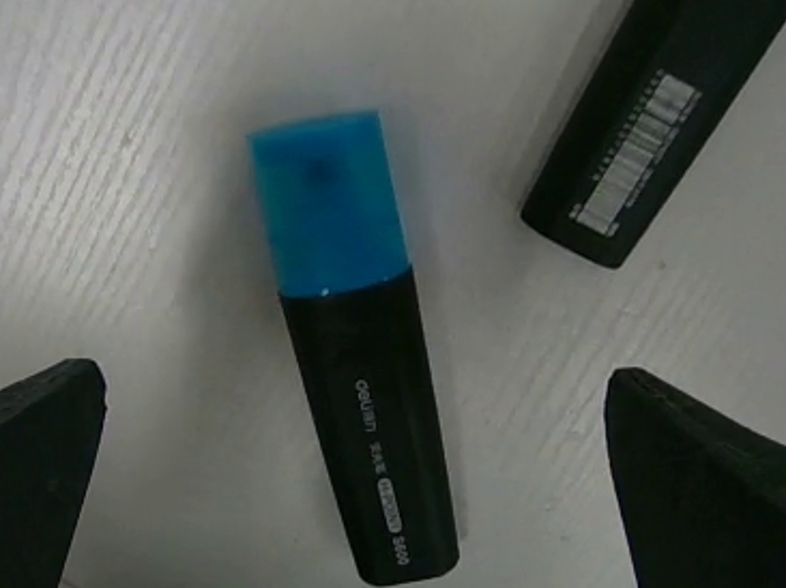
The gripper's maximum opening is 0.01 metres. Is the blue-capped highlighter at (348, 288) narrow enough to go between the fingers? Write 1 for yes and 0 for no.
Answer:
0
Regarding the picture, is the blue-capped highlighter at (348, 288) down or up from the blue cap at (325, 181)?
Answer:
down
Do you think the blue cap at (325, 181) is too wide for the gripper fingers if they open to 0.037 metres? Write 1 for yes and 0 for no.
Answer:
0
